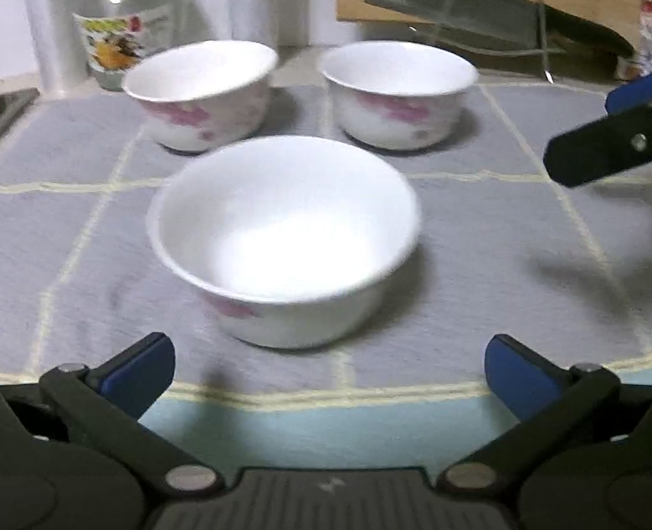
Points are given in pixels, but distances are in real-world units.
dist point column 503, row 35 to point column 537, row 344 ... 0.336 metres
dist point column 556, row 402 to point column 391, row 86 ... 0.320 metres
dist point column 628, row 141 to point column 270, row 448 ... 0.159 metres
point column 382, row 417 depth from viewpoint ... 0.179 metres
viewer distance to point column 270, row 448 ... 0.168 metres
camera proximity point column 391, row 86 vs point column 537, row 344 ... point column 537, row 344
depth reading for point column 556, row 402 ... 0.081 metres
